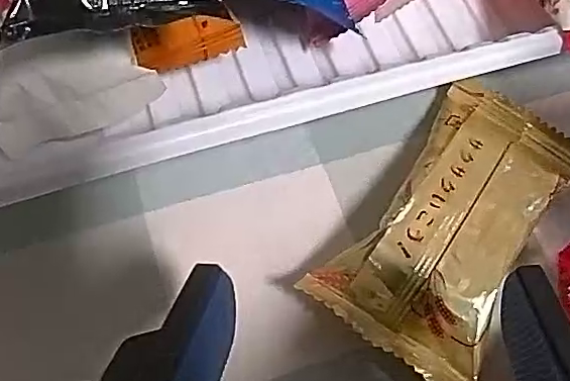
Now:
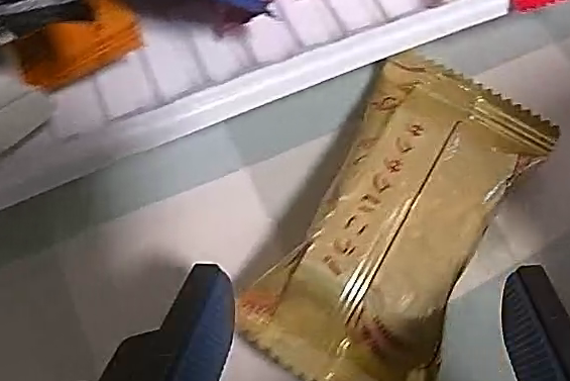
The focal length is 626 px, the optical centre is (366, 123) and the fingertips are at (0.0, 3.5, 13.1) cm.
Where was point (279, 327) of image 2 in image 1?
[351, 301]
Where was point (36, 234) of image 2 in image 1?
[130, 203]
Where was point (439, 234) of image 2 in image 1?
[492, 234]
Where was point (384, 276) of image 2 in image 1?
[446, 263]
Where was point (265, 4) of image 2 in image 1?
[354, 23]
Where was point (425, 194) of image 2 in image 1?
[482, 199]
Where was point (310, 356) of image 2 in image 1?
[375, 326]
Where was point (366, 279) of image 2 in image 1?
[431, 264]
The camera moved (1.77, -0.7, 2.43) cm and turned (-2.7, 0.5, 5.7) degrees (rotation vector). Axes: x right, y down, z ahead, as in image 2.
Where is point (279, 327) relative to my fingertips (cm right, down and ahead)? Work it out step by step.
In image 1: (351, 301)
Lens distortion: small
Without the rotation = (351, 301) rotated by (2.7, -0.5, -5.7) degrees = (362, 270)
Disparity in x = 362 - 279 = 83 px
Pixels from centre = 362 - 366 = -4 px
Depth = (focal length * move right - pixels from centre * move ahead) / disparity = (626 * 1.77 - (-4) * 2.43) / 83 = (1108.02 - (-9.72)) / 83 = 1117.74 / 83 = 13.5 cm
Right of the camera ~ -2.0 cm
Down from the camera ~ 4.6 cm
From the fingertips = (right, down, depth) - fingertips = (-2.0, 4.6, 13.5) - (0.0, 3.5, 13.1) = (-2.0, 1.1, 0.4) cm
Between the fingers? maybe
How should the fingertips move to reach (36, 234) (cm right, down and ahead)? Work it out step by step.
In image 1: (130, 203)
Lens distortion: too large to triangulate
Estimated depth ~ 14.1 cm
Right of the camera ~ -8.4 cm
Down from the camera ~ 2.8 cm
From the fingertips = (right, down, depth) - fingertips = (-8.4, 2.8, 14.1) - (0.0, 3.5, 13.1) = (-8.4, -0.7, 1.0) cm
Between the fingers? no
